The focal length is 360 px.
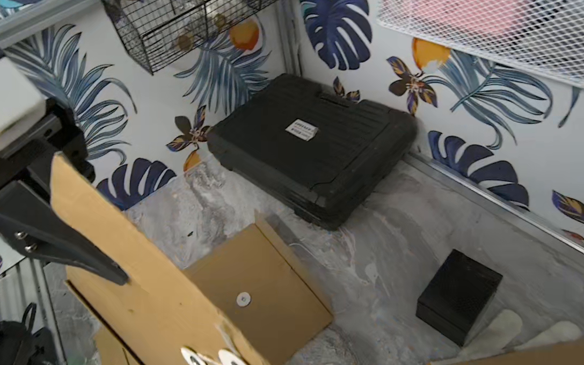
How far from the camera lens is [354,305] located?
57.0 centimetres

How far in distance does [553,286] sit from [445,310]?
176 mm

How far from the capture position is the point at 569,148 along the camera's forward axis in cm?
55.3

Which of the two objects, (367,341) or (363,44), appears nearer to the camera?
(367,341)

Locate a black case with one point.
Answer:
(316,146)

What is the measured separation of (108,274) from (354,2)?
67.6 centimetres

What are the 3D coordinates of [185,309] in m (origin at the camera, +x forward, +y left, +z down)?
(0.184, 0.057, 0.063)

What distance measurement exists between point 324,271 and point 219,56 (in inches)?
20.39

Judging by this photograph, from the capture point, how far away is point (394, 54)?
0.717 m

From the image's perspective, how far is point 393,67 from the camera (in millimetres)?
737

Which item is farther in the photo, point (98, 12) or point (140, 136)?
point (140, 136)

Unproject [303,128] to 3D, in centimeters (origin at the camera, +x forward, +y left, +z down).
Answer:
(76.4, -1.9, -10.4)

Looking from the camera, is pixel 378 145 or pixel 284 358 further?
pixel 378 145

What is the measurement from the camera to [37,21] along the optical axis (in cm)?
56.4

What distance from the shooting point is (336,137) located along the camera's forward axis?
72.6cm

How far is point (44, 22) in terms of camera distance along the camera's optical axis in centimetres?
56.6

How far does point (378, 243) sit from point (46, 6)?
65.7cm

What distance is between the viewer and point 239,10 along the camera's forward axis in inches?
25.08
